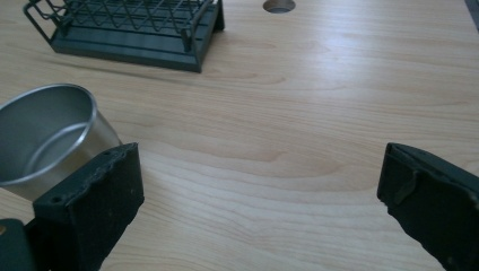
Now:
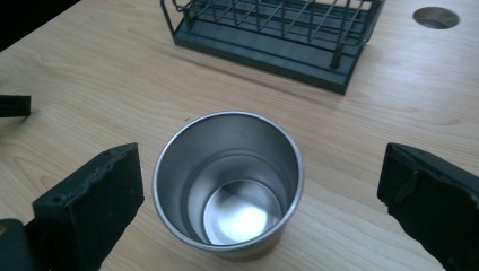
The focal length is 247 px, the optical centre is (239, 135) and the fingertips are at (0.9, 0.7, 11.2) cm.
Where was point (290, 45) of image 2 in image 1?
[153, 38]
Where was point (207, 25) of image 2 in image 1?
[81, 30]
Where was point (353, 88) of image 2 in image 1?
[208, 66]
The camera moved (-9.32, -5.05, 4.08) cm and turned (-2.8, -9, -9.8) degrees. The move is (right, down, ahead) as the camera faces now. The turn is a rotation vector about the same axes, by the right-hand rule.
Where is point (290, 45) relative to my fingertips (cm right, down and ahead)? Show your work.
Same point in image 1: (153, 38)
Lens distortion: small
Without the rotation = (153, 38) rotated by (2.8, 9, 9.8) degrees = (211, 18)
Parallax in x = 211 − 290 = -79 px
Pixels from centre = 211 − 239 = -28 px
Depth = (focal length × move right − pixels from centre × move ahead) ÷ parallax = (247 × (-9.32) − (-28) × 4.08) ÷ (-79) = (-2302.04 − (-114.24)) ÷ (-79) = -2187.8 ÷ (-79) = 27.7 cm
Right of the camera ≈ 5.9 cm
Down from the camera ≈ -10.1 cm
From the fingertips = (right, down, depth) − fingertips = (5.9, -10.1, 27.7) − (0.9, 0.7, 11.2) = (5.0, -10.8, 16.5) cm
Would the fingertips close on that exact spot? no
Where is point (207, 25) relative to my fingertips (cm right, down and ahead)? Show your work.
Same point in image 1: (81, 30)
Lens distortion: small
Without the rotation = (81, 30) rotated by (2.8, 9, 9.8) degrees = (147, 3)
Parallax in x = 147 − 207 = -60 px
Pixels from centre = 147 − 239 = -92 px
Depth = (focal length × move right − pixels from centre × move ahead) ÷ parallax = (247 × (-9.32) − (-92) × 4.08) ÷ (-60) = (-2302.04 − (-375.36)) ÷ (-60) = -1926.68 ÷ (-60) = 32.1 cm
Right of the camera ≈ -4.1 cm
Down from the camera ≈ -14.4 cm
From the fingertips = (right, down, depth) − fingertips = (-4.1, -14.4, 32.1) − (0.9, 0.7, 11.2) = (-5.0, -15.1, 20.9) cm
Would the fingertips close on that exact spot? no
